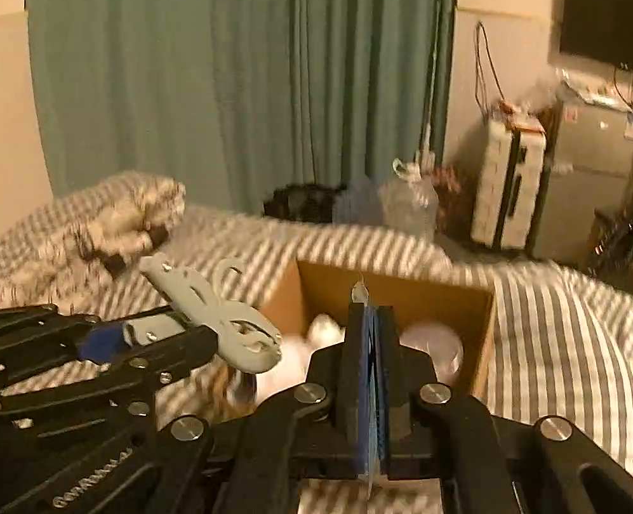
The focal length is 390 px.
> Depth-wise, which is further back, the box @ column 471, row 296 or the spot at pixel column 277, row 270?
Of the box @ column 471, row 296 and the spot at pixel column 277, row 270, the one sitting further away is the spot at pixel column 277, row 270.
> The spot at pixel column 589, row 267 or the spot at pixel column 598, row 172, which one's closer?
Between the spot at pixel column 598, row 172 and the spot at pixel column 589, row 267, the one that comes first in depth is the spot at pixel column 589, row 267.
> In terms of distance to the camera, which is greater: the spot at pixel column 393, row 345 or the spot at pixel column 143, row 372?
Ranking the spot at pixel column 393, row 345 and the spot at pixel column 143, row 372 by depth, the farther comes out as the spot at pixel column 143, row 372.
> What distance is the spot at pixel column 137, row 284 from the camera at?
The depth of the spot at pixel column 137, row 284 is 0.518 metres.
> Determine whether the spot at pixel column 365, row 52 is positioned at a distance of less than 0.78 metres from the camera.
no
